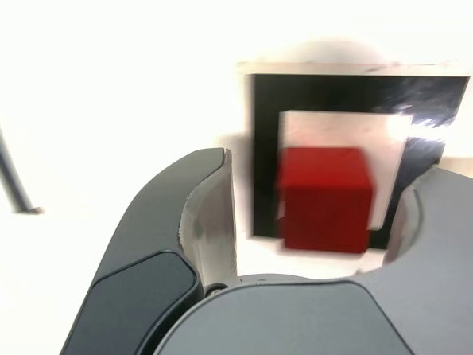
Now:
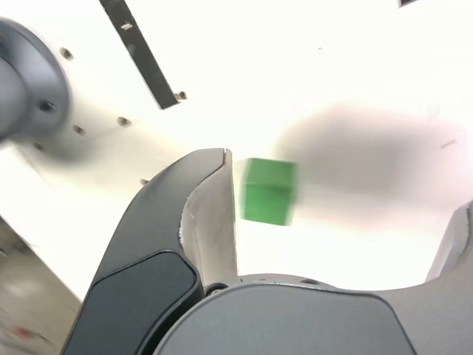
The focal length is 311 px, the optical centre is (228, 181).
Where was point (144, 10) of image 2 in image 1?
[10, 130]
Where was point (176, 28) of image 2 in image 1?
[43, 159]
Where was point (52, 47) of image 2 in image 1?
out of view
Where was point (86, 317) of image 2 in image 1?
on the gripper
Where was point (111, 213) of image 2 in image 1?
out of view
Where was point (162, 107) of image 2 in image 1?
[18, 211]
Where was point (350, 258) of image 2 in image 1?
out of view
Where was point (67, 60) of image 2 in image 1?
out of view
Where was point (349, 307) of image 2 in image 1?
on the gripper
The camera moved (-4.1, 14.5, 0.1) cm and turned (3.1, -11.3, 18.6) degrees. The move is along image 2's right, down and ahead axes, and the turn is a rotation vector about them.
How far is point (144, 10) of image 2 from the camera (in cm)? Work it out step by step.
In image 1: (10, 130)
Lens distortion: small
Corrected for the turn = (10, 130) rotated by (-3.1, 11.3, -18.6) degrees = (89, 206)
Disparity in y = 206 - 10 = 196 px
Pixels from centre = 206 - 181 = 25 px
Depth = (focal length * move down - pixels from centre * move ahead) / disparity = (311 * 14.5 - 25 * 0.1) / 196 = (4509.5 - 2.5) / 196 = 4507 / 196 = 23.0 cm
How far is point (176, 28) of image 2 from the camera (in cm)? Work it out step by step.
In image 1: (43, 159)
Lens distortion: small
Corrected for the turn = (43, 159) rotated by (-3.1, 11.3, -18.6) degrees = (122, 222)
Disparity in y = 222 - 28 = 194 px
Pixels from centre = 222 - 181 = 41 px
Depth = (focal length * move down - pixels from centre * move ahead) / disparity = (311 * 14.5 - 41 * 0.1) / 194 = (4509.5 - 4.1) / 194 = 4505.4 / 194 = 23.2 cm
